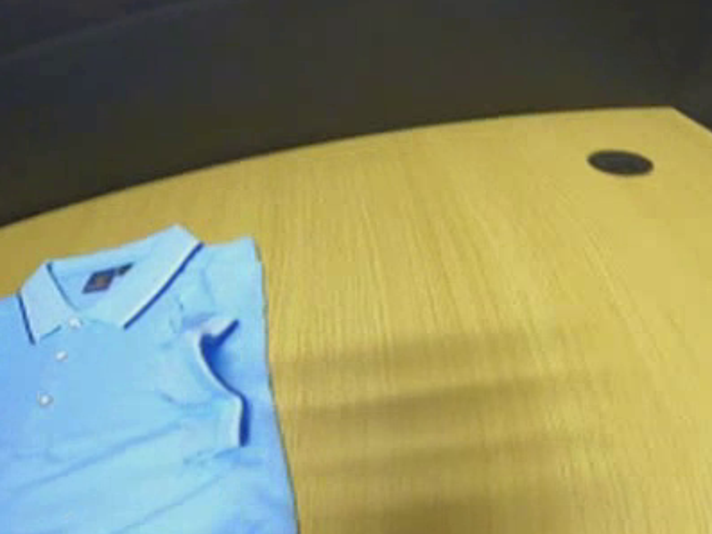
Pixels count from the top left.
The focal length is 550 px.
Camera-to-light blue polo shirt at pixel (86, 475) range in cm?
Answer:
26.5 centimetres
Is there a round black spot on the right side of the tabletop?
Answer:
Yes, there is a round black spot near the upper right of the tabletop.
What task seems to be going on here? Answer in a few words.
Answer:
Folding a shirt, it seems.
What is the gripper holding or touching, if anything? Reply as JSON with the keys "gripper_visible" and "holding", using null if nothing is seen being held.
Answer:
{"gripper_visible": false, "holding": null}
